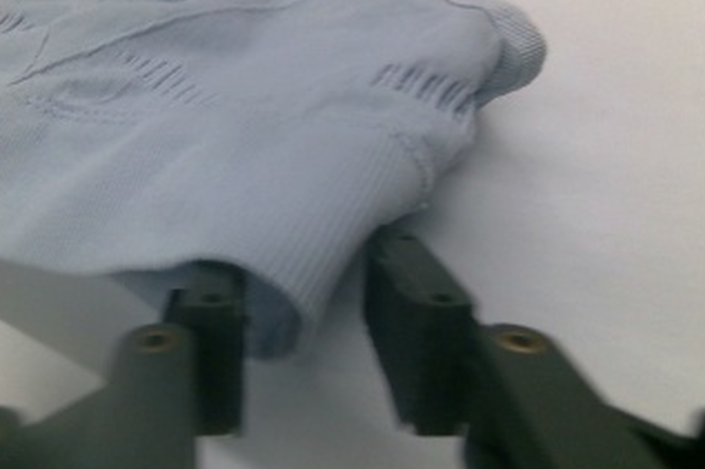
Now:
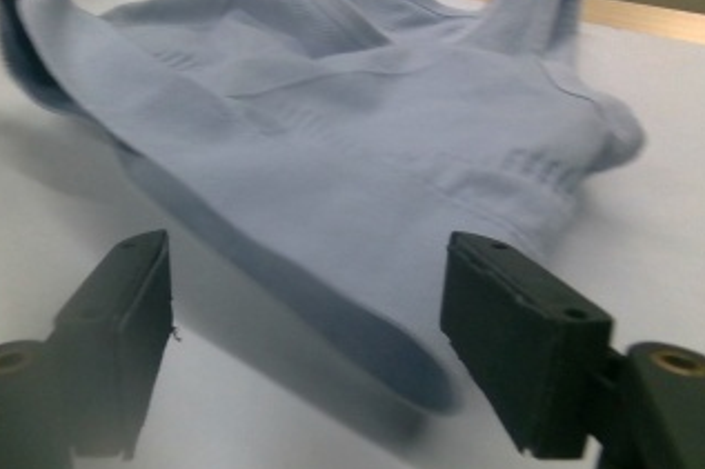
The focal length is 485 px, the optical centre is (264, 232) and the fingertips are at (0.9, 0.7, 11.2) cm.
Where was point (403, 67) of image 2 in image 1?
[282, 0]
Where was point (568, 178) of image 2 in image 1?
[455, 94]
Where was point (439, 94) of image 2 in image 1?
[319, 26]
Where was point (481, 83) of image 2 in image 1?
[365, 6]
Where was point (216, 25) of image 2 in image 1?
out of view
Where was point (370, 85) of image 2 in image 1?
[240, 24]
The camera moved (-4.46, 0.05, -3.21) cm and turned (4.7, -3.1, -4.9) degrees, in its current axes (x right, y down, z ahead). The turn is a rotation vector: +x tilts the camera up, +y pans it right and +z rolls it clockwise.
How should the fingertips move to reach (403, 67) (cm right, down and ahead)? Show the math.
Match in image 1: (282, 0)
Lens distortion: small
With the camera's turn undone = (282, 0) rotated by (-4.7, 3.1, 4.9) degrees = (325, 50)
Parallax in x = 325 - 403 = -78 px
Pixels from centre = 325 - 264 = 61 px
Depth = (focal length · move right - pixels from centre · move ahead) / parallax = (485 · (-4.46) - 61 · (-3.21)) / (-78) = (-2163.1 - (-195.81)) / (-78) = -1967.29 / (-78) = 25.2 cm
Right of the camera = (x - centre x) · depth / focal length = (403 - 264) · 25.2 / 485 = 7.2 cm
Down from the camera = (y - centre y) · depth / focal length = (67 - 232) · 25.2 / 485 = -8.6 cm
Offset = (right, down, depth) - fingertips = (7.2, -8.6, 25.2) - (0.9, 0.7, 11.2) = (6.3, -9.3, 14.0) cm
Would the fingertips close on that exact spot? no
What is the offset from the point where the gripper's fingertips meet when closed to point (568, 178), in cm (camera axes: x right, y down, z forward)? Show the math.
Match in image 1: (455, 94)
Lens distortion: small
With the camera's turn undone = (455, 94) rotated by (-4.7, 3.1, 4.9) degrees = (492, 151)
Parallax in x = 492 - 568 = -76 px
Pixels from centre = 492 - 264 = 228 px
Depth = (focal length · move right - pixels from centre · move ahead) / parallax = (485 · (-4.46) - 228 · (-3.21)) / (-76) = (-2163.1 - (-731.88)) / (-76) = -1431.22 / (-76) = 18.8 cm
Right of the camera = (x - centre x) · depth / focal length = (568 - 264) · 18.8 / 485 = 11.8 cm
Down from the camera = (y - centre y) · depth / focal length = (178 - 232) · 18.8 / 485 = -2.1 cm
Offset = (right, down, depth) - fingertips = (11.8, -2.1, 18.8) - (0.9, 0.7, 11.2) = (10.9, -2.8, 7.6) cm
Would the fingertips close on that exact spot? no
